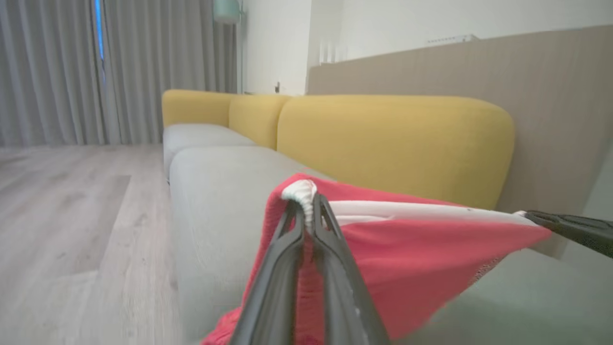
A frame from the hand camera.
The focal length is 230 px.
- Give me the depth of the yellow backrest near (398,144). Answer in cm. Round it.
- about 73 cm
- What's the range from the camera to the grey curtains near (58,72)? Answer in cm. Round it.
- about 229 cm
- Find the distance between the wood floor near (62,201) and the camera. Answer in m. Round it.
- about 1.25 m
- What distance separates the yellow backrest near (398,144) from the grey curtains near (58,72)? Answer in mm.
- about 3439 mm
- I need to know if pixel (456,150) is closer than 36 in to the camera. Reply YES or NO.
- YES
